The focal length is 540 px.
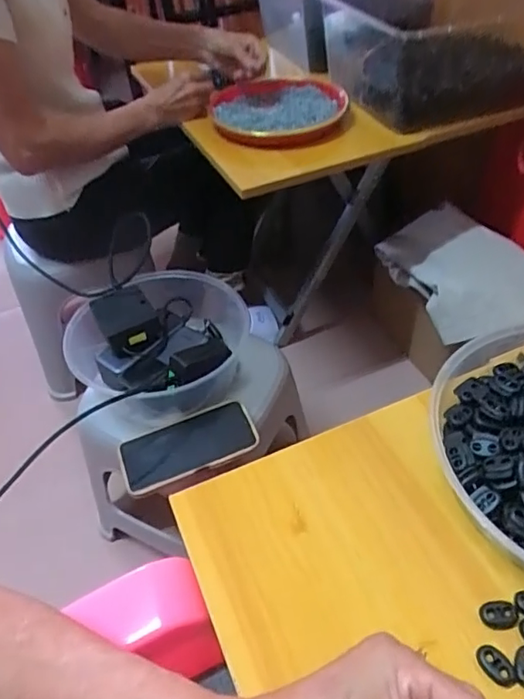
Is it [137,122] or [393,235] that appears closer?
[137,122]

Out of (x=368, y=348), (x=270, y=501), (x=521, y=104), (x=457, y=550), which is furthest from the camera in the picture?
(x=368, y=348)

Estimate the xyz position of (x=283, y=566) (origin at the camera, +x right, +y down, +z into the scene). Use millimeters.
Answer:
(14, 145, 364)

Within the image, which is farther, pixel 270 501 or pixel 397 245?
pixel 397 245

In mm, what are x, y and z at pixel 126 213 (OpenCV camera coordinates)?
(-215, -215, 858)

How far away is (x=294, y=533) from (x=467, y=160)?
0.928m

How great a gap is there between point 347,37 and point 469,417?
3.240 feet

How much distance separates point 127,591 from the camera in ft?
1.201

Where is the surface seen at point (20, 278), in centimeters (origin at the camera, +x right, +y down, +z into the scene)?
(-47.7, -14.0, 107.1)

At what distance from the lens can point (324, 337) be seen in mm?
1260

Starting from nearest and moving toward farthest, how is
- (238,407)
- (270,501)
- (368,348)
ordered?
(270,501) < (238,407) < (368,348)

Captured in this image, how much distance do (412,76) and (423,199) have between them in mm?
360

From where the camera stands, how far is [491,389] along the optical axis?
418 millimetres

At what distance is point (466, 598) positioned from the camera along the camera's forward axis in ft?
1.097

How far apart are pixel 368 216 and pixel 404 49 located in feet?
1.345

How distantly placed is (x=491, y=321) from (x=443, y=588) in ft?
2.248

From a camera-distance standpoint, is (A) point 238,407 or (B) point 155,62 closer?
(A) point 238,407

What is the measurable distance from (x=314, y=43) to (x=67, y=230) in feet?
1.871

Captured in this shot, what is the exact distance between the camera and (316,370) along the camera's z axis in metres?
1.248

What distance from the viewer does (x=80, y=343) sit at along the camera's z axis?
2.449 ft

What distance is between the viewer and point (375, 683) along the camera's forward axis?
248mm

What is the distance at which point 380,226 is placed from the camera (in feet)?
3.831

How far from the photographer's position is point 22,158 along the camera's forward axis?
78.5 centimetres
